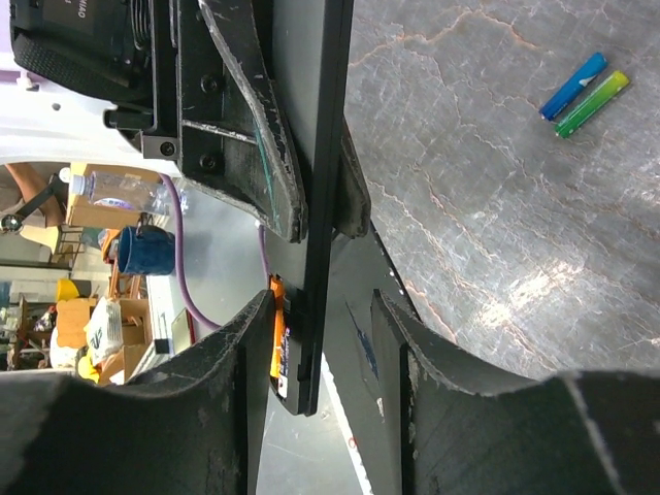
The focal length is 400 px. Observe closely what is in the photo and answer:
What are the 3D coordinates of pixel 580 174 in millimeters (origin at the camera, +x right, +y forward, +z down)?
(153, 243, -45)

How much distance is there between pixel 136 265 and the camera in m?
0.702

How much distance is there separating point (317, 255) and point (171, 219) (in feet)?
2.449

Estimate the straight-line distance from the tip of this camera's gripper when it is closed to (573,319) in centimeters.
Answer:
17.4

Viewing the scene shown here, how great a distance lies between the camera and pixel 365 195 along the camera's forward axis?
0.119m

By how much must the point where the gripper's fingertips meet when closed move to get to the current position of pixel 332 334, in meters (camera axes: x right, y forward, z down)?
(0.007, 0.247, 0.067)

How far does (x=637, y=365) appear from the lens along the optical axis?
0.212 metres

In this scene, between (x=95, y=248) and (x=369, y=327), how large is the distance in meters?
5.006

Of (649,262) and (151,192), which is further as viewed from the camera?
(151,192)

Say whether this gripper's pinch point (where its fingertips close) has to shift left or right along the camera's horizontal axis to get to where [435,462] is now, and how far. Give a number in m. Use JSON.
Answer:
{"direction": "right", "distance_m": 0.020}

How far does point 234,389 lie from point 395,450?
47 mm

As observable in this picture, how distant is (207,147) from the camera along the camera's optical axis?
6.48 inches

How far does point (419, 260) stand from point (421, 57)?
178 mm

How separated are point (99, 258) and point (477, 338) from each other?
17.040 ft

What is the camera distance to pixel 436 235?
1.047 feet

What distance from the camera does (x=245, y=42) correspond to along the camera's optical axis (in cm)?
12.9

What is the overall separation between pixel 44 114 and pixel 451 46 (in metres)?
0.309

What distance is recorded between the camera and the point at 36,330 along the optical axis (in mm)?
4550

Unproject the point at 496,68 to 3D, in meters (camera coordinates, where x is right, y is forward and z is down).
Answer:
(0.124, 0.294, -0.132)

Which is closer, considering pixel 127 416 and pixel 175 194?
pixel 127 416

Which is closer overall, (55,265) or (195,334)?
(195,334)

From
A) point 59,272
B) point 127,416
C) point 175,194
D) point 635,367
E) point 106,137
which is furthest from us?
point 59,272

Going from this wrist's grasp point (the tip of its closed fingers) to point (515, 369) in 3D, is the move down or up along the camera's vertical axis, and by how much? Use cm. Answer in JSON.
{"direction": "down", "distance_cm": 6.1}

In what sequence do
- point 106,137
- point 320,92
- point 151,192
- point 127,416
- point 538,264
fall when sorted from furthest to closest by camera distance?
point 151,192, point 106,137, point 538,264, point 320,92, point 127,416

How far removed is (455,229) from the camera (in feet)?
1.005

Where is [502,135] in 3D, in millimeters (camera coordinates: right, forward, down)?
(124, 285, -80)

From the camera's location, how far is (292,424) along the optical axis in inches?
16.91
